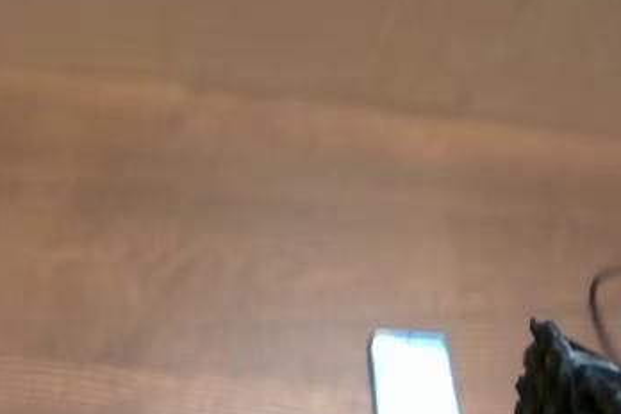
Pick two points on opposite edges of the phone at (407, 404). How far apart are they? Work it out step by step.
Real span ≈ 7.9 cm
Edge pixels: (376, 407), (458, 400)
Apparent span = √((458 - 376)² + (407 - 400)²) = 82 px
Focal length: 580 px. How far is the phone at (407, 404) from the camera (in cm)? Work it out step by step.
Depth = focal length · real span / apparent span = 580 · 7.9 / 82 = 55.9 cm
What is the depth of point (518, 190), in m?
0.71
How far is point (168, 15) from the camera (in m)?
0.69
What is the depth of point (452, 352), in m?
0.57
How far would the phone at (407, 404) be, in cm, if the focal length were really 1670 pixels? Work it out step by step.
Depth = focal length · real span / apparent span = 1670 · 7.9 / 82 = 160.9 cm
